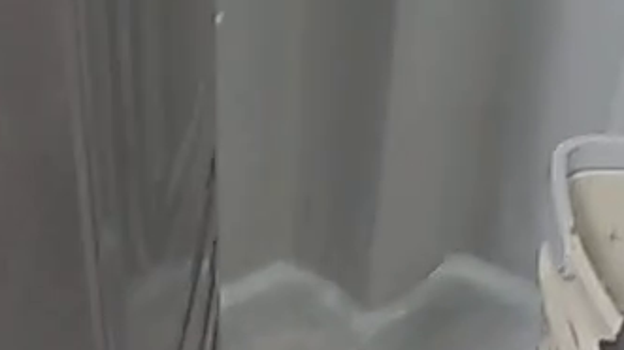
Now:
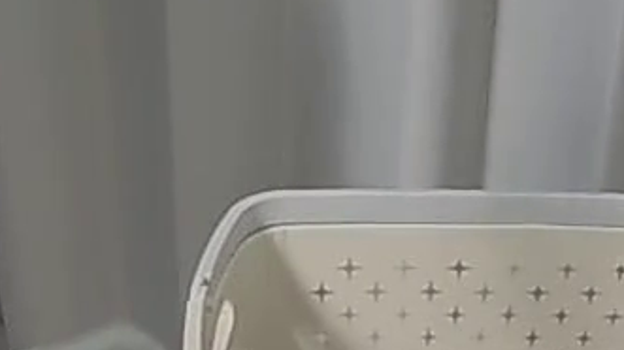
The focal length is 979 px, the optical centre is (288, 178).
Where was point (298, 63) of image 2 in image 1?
out of view
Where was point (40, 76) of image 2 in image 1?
[247, 0]
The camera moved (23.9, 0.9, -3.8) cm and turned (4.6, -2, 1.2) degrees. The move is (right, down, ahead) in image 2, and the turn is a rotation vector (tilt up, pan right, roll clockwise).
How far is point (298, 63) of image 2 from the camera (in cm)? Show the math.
Same point in image 1: out of view, so can't triangulate
Depth ≈ 98.7 cm
